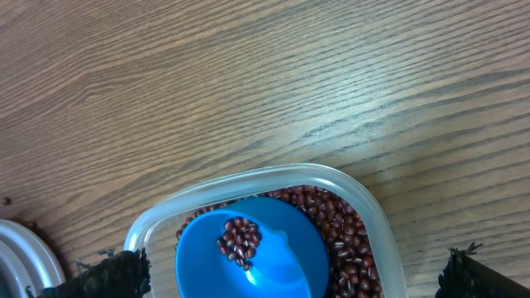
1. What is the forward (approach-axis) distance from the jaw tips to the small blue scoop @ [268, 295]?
7.3 centimeters
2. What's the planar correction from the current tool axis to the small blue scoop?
Left 2.0 centimeters, then down 9.6 centimeters
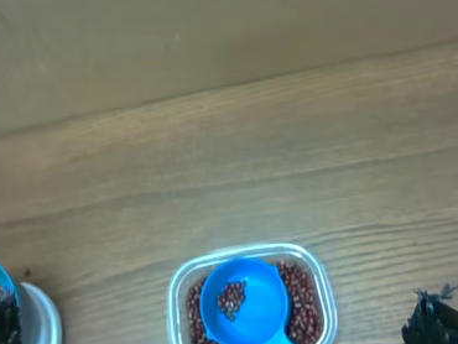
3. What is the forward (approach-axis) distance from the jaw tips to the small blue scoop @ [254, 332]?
22.6 centimeters
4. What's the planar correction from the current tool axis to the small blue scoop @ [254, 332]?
Right 3.6 centimeters, then down 24.3 centimeters
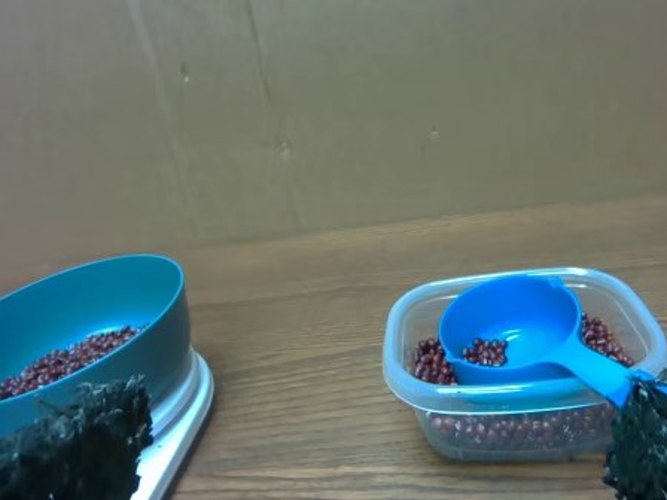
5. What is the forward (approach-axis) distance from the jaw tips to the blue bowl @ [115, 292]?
27.1 centimeters
